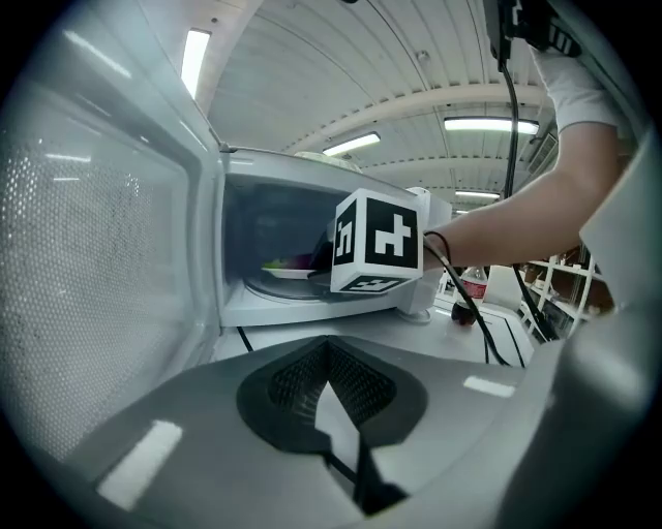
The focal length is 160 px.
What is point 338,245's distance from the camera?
0.152m

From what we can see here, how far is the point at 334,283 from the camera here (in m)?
0.153

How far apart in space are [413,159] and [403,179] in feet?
2.868

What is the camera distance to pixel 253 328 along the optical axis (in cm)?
22.4

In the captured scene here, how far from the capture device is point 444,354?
0.189 meters

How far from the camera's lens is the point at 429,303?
30.6cm

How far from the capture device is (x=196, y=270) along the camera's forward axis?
0.125m

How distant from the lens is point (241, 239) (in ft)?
1.216

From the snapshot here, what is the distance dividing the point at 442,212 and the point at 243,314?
0.393 meters

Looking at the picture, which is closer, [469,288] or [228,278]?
[228,278]

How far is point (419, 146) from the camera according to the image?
2.333 m

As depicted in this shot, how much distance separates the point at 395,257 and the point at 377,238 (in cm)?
2.2

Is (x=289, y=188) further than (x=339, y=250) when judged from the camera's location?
Yes

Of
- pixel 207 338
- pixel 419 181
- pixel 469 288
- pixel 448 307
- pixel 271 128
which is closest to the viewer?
pixel 207 338

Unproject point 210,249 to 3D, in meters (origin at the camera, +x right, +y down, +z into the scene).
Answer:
(-0.136, -0.014, 0.152)

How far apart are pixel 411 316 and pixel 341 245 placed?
0.257 meters

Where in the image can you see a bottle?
(475, 296)

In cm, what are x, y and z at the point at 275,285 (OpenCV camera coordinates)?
(-10.0, 4.4, 27.8)
